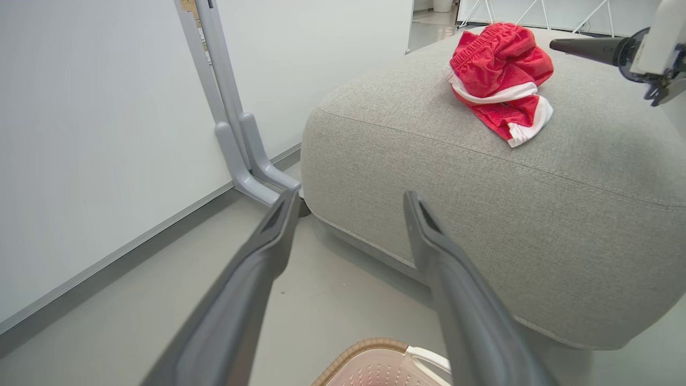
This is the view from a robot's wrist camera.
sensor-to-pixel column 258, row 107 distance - 68.8 cm
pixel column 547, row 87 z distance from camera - 38.3 cm
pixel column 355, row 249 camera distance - 60.6 cm
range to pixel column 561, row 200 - 27.4 cm
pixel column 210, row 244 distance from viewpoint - 62.4 cm
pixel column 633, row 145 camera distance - 27.9 cm
